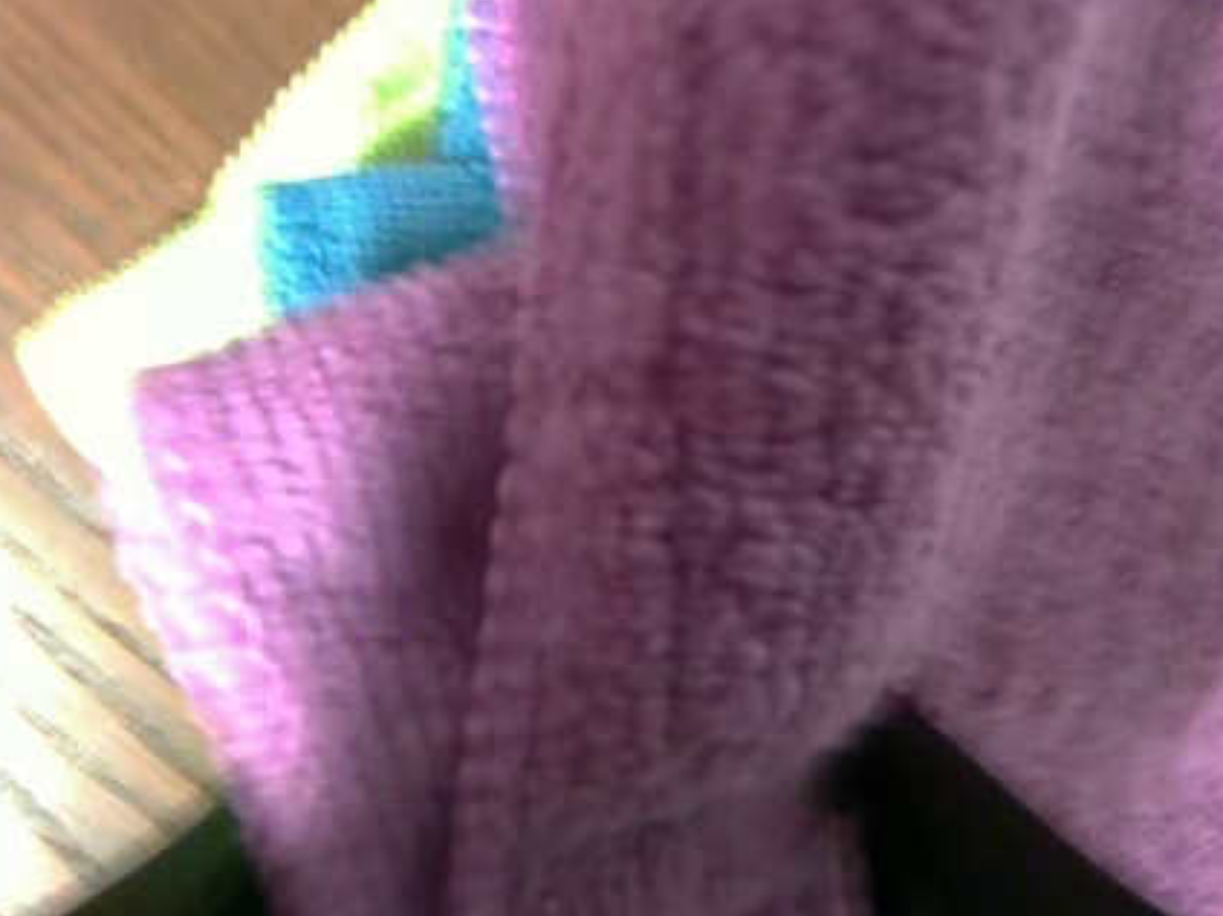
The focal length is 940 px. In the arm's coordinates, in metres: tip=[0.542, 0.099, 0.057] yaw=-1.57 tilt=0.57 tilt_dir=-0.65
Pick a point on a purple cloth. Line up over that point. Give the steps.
Purple cloth: pixel (1108, 385)
Spot straight below the gripper: (608, 732)
Error right in the picture ≈ 0.065 m
Error up in the picture ≈ 0.035 m
Picture right, in the arm's axes = (cos(yaw), sin(yaw)) = (cos(-1.57), sin(-1.57)) = (0.001, -1.000)
Picture up, in the arm's axes = (-sin(yaw), cos(yaw)) = (1.000, 0.001)
Move = error right × picture right + error up × picture up = 0.065 × (0.001, -1.000) + 0.035 × (1.000, 0.001) = (0.035, -0.065) m
Target = tip + move = (0.542, 0.099) + (0.035, -0.065) = (0.577, 0.034) m
Distance to move = √(0.035² + (-0.065)²) = 0.074 m
Lined up before moving (within 0.02 m)? 0.074 ≥ 0.02, so no
